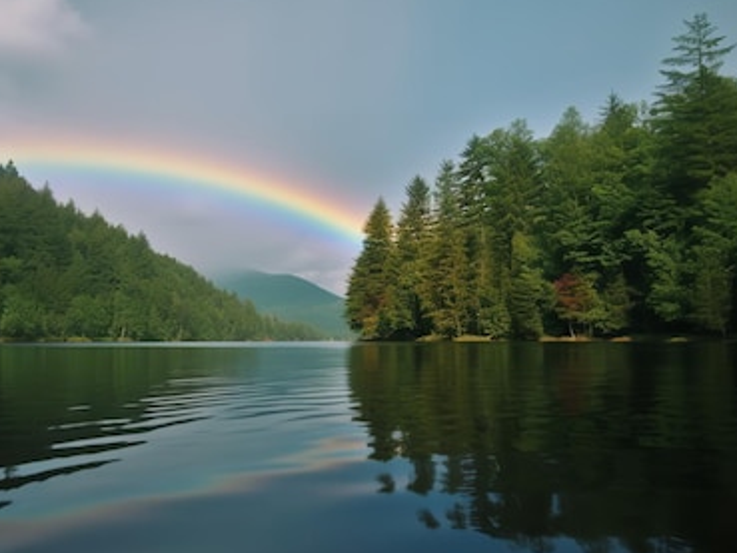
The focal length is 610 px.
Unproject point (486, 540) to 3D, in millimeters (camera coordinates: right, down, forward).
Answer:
(936, 2124, 4942)

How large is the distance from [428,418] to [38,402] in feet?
32.4

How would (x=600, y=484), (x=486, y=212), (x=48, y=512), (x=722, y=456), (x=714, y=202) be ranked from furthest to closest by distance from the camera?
(x=486, y=212) → (x=714, y=202) → (x=722, y=456) → (x=600, y=484) → (x=48, y=512)

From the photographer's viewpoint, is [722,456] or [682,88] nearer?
[722,456]

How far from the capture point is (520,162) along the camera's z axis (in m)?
78.2

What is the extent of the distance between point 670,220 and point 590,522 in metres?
57.6

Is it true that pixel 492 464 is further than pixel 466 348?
No

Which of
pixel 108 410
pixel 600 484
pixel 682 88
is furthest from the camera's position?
pixel 682 88

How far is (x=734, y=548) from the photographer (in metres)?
4.82

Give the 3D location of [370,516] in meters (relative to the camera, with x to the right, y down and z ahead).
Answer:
(0.01, 2.23, 5.62)

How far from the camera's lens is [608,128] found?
75.5m

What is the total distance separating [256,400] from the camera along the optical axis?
1569cm

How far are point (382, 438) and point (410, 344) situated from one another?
62251mm

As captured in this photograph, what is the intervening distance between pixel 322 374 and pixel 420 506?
20.0m

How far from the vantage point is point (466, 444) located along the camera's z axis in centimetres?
916

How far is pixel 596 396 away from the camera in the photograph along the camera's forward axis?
15.6 metres

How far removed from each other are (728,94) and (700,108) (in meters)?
2.51

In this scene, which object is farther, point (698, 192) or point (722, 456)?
point (698, 192)

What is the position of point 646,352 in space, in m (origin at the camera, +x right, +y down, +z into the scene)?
(16.48, 4.62, 38.39)

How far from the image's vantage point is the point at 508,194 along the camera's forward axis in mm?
77869

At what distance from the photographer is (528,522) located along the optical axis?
545 centimetres

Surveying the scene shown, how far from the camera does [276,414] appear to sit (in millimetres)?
12987

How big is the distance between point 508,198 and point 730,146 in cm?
2425
